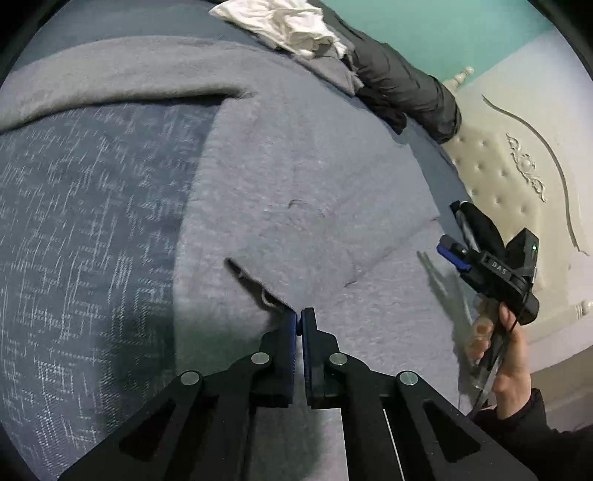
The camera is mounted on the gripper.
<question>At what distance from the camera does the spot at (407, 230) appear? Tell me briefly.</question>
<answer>From the viewpoint of this photo, the spot at (407, 230) is 28.9 centimetres away.</answer>
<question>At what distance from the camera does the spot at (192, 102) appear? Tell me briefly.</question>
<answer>From the viewpoint of this photo, the spot at (192, 102) is 16.4 centimetres away.</answer>
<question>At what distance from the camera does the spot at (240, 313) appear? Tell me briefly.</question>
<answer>From the viewpoint of this photo, the spot at (240, 313) is 12.5 centimetres away.</answer>
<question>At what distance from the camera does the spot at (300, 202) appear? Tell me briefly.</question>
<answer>From the viewpoint of this photo, the spot at (300, 202) is 18.4 centimetres away.</answer>
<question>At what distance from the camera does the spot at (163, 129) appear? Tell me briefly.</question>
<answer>From the viewpoint of this photo, the spot at (163, 129) is 14.1 centimetres away.</answer>
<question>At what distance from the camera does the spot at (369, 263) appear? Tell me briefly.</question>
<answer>From the viewpoint of this photo, the spot at (369, 263) is 21.2 centimetres away.</answer>
